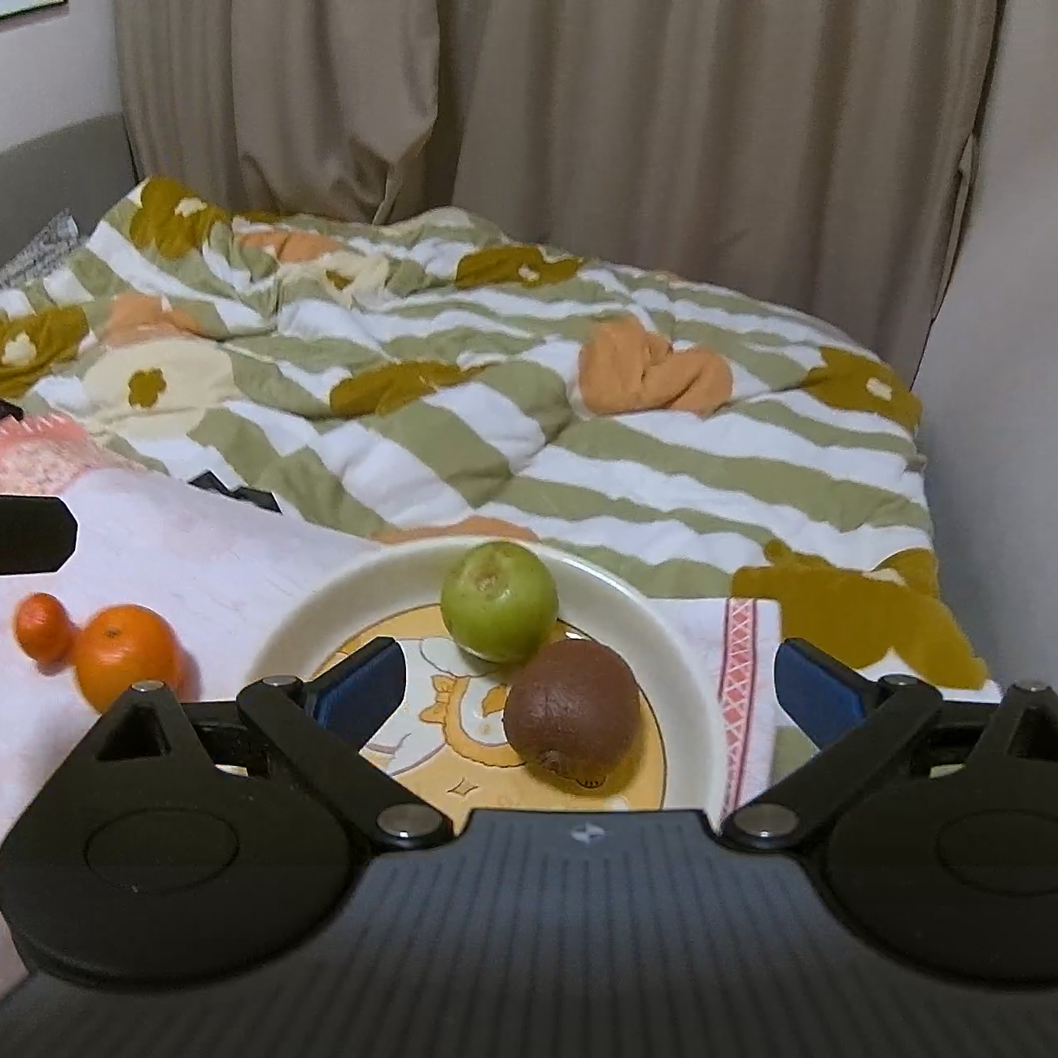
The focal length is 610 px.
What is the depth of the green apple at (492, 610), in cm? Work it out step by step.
Physical size ≈ 5.2 cm
Edge pixels: (456, 644), (544, 562)
Size in pixels = √((544 - 456)² + (644 - 562)²) = 120 px
Distance = focal length × physical size / size in pixels = 610 × 5.2 / 120 = 26.4 cm
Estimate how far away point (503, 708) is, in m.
0.25
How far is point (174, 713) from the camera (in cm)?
7.2
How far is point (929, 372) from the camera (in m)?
1.04
